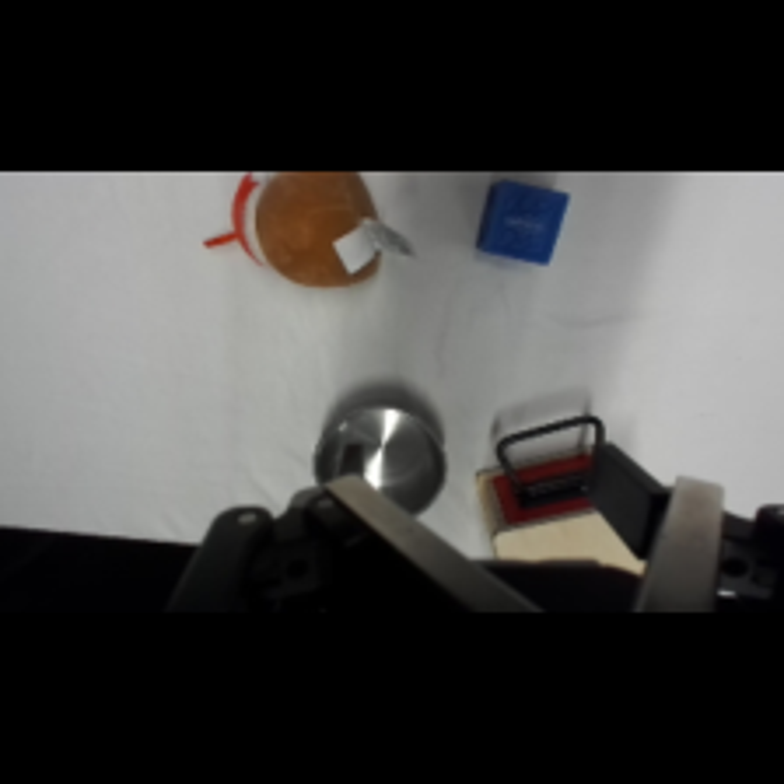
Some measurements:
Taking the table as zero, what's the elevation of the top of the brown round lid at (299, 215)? 3.0 in
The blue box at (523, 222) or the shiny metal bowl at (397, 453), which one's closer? The blue box
